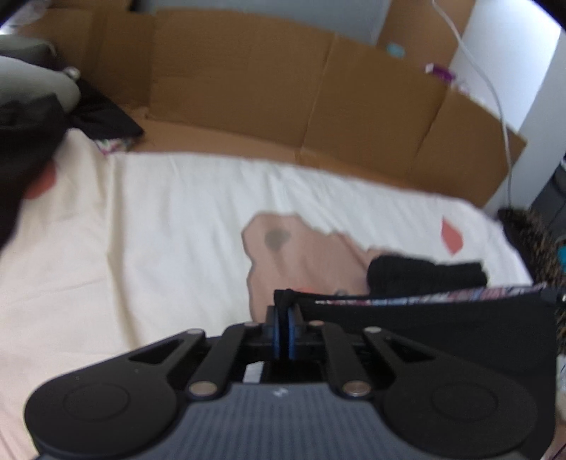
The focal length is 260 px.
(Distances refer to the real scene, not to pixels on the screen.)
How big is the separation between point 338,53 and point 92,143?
14.71 inches

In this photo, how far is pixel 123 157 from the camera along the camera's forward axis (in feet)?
0.878

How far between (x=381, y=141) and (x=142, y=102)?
1.476ft

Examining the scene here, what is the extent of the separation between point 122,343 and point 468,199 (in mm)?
643

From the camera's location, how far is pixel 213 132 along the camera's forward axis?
0.416m

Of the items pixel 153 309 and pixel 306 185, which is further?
pixel 306 185

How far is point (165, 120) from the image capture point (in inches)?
16.11

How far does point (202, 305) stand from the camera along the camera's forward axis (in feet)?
0.641

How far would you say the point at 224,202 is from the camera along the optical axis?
272mm

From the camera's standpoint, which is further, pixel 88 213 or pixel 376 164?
pixel 376 164

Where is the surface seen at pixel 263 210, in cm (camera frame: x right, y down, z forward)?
(-1.9, -4.3, 27.9)

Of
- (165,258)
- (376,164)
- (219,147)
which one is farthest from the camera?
(376,164)

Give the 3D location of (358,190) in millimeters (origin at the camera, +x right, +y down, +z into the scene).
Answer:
(113, -88, 362)

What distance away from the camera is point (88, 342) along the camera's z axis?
0.470 ft

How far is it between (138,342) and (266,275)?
122 millimetres

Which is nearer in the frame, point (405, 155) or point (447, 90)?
point (447, 90)

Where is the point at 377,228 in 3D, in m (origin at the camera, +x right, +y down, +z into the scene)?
(0.124, -0.028, 0.315)

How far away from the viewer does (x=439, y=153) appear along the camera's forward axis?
0.404 meters

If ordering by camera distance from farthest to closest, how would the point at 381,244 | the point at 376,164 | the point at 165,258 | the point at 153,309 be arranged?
1. the point at 376,164
2. the point at 381,244
3. the point at 165,258
4. the point at 153,309

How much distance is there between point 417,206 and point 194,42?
45.8 cm

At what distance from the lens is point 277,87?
0.367 m

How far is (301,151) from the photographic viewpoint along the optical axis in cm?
43.5

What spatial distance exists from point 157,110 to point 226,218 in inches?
12.43
